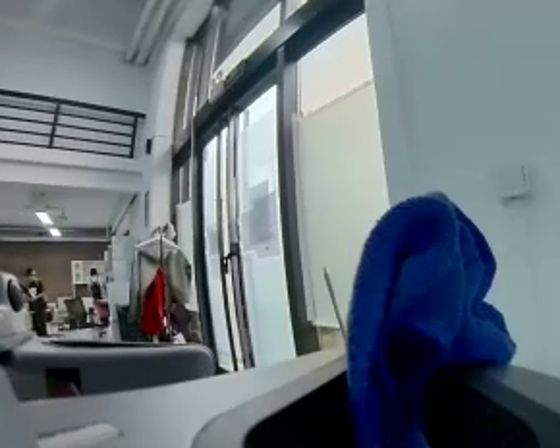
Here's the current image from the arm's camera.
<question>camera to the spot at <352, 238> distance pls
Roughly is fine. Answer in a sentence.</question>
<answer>Its depth is about 1.44m.</answer>
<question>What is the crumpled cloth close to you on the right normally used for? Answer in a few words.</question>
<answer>Wiping or drying things</answer>
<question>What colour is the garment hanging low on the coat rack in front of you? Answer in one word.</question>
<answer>Red</answer>
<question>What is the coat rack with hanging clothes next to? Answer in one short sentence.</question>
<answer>The coat rack is next to the tall glass doors.</answer>
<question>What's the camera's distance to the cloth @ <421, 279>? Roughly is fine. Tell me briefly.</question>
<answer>About 0.08m from the camera.</answer>
